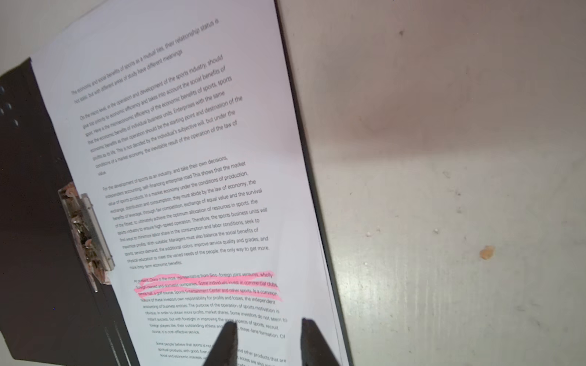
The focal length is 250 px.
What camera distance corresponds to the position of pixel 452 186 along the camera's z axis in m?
0.146

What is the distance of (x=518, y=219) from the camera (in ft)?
0.467

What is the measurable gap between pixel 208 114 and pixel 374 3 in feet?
0.377

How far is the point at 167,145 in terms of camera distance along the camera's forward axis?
182mm

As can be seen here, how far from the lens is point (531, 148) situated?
0.136 m

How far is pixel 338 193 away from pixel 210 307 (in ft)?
0.476

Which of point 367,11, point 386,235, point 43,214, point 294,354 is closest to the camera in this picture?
point 367,11

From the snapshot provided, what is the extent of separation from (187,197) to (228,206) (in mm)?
36

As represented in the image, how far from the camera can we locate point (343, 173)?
0.517 ft

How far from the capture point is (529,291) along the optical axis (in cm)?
14.8

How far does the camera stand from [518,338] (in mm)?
154

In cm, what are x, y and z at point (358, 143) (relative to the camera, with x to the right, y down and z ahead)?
(3.8, -2.2, 15.2)

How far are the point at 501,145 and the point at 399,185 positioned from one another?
49 mm

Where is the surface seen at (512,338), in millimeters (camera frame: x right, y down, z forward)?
(127, 85, 154)

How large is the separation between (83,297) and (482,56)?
15.20 inches

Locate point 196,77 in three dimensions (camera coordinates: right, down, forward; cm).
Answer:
(-6.8, -6.8, 16.7)

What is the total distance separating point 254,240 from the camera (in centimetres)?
18.1

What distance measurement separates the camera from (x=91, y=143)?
199mm

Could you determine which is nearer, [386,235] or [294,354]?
[386,235]

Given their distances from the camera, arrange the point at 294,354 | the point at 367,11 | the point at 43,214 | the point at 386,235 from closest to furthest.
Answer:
the point at 367,11 < the point at 386,235 < the point at 294,354 < the point at 43,214

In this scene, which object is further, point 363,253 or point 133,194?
point 133,194

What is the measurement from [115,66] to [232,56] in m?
0.099

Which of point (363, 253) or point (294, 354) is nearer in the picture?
point (363, 253)
